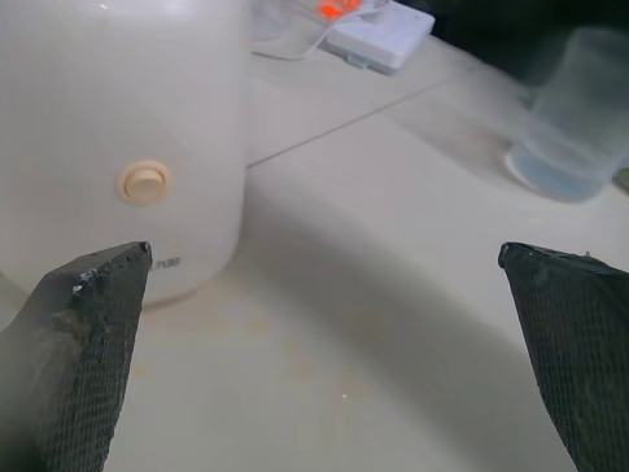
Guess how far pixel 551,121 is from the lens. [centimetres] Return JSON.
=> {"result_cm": 42.5}
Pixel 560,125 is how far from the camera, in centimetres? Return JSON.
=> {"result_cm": 42.1}
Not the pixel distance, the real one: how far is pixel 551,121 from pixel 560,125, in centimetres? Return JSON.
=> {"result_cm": 0.8}
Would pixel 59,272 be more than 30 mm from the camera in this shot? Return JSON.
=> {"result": true}
